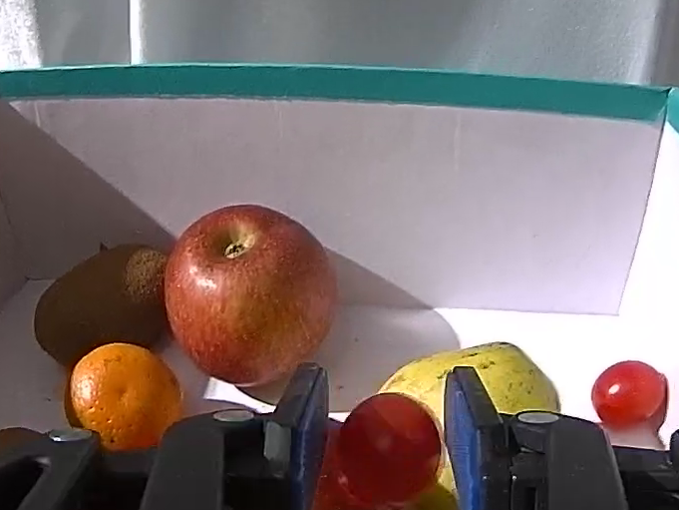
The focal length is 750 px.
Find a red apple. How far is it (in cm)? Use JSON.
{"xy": [252, 289], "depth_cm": 24.9}
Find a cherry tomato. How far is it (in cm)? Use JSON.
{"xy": [629, 392], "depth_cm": 25.0}
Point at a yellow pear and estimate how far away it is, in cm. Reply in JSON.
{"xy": [512, 379], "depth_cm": 20.5}
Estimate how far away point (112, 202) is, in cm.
30.3
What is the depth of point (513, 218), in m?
0.29
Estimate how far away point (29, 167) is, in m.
0.30
